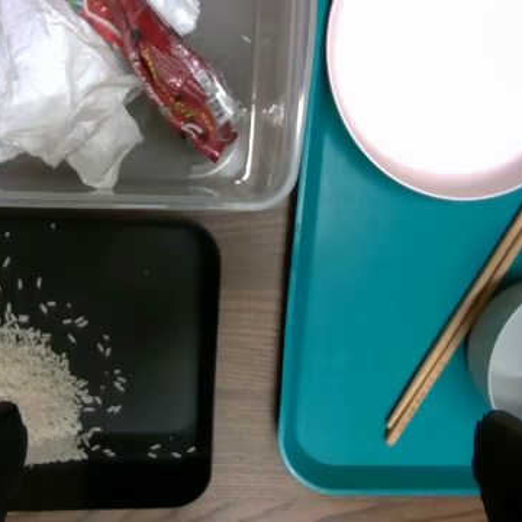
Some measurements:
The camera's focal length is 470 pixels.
Centering the tool tip on the black tray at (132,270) calls for a sideways translation of 79 millimetres to the left.
Aligning the claw with the red wrapper at (184,86) in the tool frame takes 38 millimetres to the left and 45 millimetres up.
Along the gripper's pointing direction, the red wrapper at (184,86) lies ahead of the fingertips by 213 millimetres.
Only counting the approach direction, the black tray is forward of the fingertip plane by 207 millimetres.
